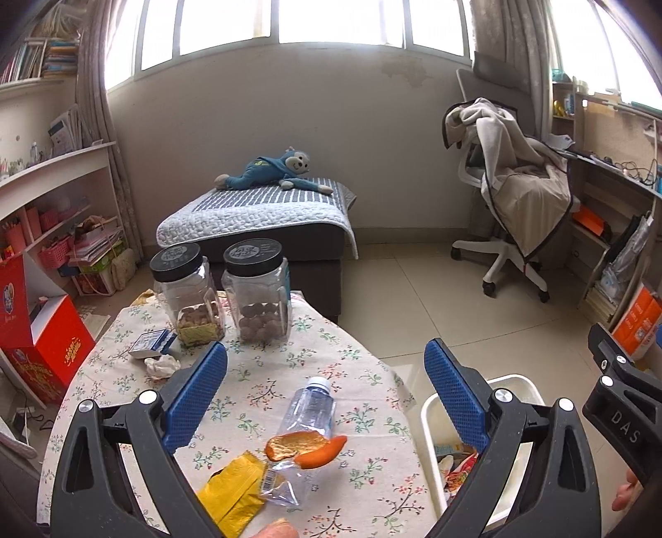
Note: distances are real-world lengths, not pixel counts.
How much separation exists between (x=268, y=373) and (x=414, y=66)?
1.361 m

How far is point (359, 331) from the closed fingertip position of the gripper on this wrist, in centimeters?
69.3

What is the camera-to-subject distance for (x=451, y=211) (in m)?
1.290

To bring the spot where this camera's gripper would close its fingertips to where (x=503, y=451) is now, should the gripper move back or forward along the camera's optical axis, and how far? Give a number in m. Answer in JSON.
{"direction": "back", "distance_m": 0.088}

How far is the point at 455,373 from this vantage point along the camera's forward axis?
0.083 meters

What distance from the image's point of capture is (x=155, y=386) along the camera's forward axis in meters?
0.320

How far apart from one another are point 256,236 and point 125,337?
404mm

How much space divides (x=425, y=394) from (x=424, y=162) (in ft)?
3.517

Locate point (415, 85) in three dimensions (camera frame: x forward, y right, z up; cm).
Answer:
(92.5, 43.1, 91.1)

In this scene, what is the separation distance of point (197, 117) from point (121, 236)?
0.719 meters

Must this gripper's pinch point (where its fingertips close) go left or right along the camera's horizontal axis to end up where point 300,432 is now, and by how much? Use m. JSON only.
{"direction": "left", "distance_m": 0.027}

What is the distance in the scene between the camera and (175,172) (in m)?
1.050

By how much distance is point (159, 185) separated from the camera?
106.8 cm

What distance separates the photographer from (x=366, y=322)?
0.835 meters

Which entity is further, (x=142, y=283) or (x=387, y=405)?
(x=142, y=283)

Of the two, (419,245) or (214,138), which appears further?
(419,245)

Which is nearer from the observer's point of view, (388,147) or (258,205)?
(258,205)

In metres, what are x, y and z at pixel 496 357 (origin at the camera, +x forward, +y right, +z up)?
(0.658, 0.548, -0.268)

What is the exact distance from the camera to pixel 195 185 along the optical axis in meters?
1.103

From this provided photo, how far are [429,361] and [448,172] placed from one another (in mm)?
1354

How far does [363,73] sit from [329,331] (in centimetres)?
112.8

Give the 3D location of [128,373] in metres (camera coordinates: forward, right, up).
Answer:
(0.330, -0.357, -0.180)

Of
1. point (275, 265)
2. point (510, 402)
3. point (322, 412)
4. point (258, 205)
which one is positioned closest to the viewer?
point (510, 402)

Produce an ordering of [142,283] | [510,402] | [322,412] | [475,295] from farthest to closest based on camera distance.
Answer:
1. [142,283]
2. [475,295]
3. [322,412]
4. [510,402]

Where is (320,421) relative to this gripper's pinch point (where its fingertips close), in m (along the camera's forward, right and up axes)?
(0.129, -0.006, -0.135)

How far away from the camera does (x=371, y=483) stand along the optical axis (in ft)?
0.717

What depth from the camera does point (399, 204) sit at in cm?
125.7
